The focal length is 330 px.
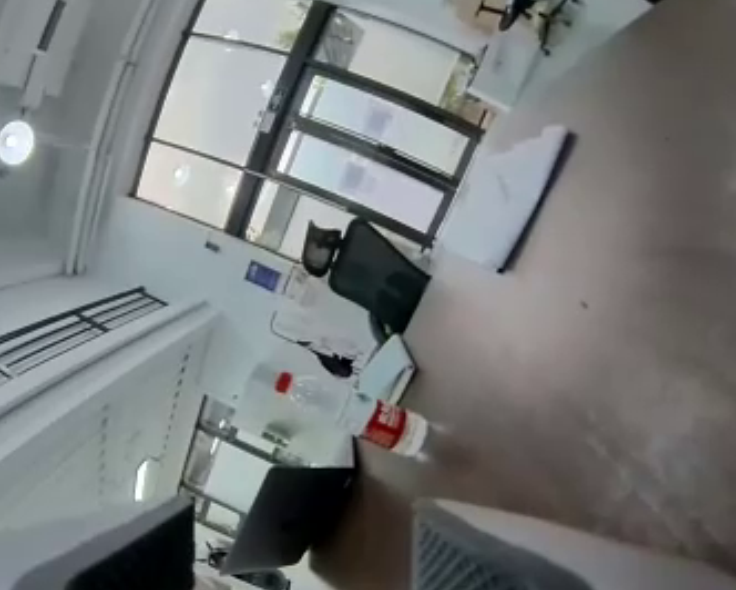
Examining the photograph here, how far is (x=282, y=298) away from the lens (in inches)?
152.79

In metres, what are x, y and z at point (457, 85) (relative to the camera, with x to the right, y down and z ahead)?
(1.187, -2.634, 3.990)

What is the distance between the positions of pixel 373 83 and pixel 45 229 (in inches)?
204.09

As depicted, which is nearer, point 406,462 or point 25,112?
point 406,462

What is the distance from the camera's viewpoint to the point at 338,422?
0.43 metres

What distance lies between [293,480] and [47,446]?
235.5cm

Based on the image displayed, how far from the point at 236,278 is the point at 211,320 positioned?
0.65 meters

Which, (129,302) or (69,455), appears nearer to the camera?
(69,455)

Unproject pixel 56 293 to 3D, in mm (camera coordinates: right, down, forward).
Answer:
(-3938, -133, 3193)

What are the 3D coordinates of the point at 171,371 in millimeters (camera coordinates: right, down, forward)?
(-2583, 985, 3867)

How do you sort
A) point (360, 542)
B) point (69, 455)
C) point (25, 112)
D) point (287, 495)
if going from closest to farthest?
point (360, 542), point (287, 495), point (69, 455), point (25, 112)

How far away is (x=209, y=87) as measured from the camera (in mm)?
3992

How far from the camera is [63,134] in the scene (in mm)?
3210

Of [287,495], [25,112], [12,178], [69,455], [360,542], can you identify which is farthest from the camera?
[12,178]

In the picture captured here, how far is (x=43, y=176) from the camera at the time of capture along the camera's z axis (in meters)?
3.36

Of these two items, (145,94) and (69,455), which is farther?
(145,94)

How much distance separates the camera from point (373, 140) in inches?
164.22

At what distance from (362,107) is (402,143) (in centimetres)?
67.6

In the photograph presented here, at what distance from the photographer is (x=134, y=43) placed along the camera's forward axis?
3.27m

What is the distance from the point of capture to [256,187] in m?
4.25

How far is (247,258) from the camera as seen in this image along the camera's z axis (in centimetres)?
416.5

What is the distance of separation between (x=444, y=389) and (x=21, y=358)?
3542mm

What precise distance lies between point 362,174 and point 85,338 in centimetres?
379.1
